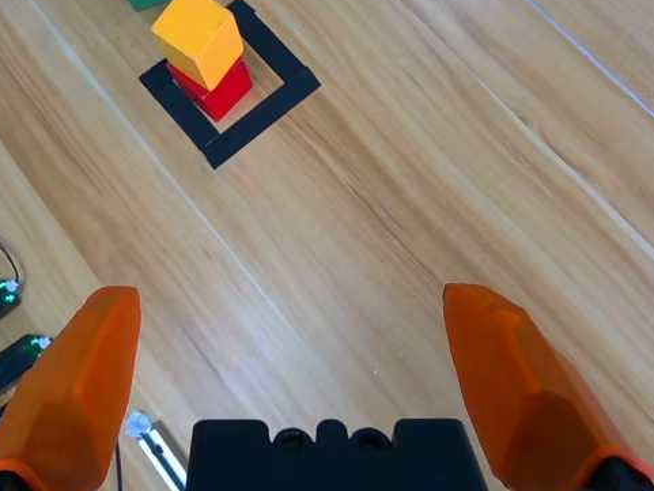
What width must the gripper clear to close on the matte yellow cube at x=197, y=31? Answer in a sentence.
Answer:
I'd estimate 2.1 in.
From this vantage point, how far off is the red cube at x=219, y=99? Tell me briefly.
Answer:
15.1 in or so.
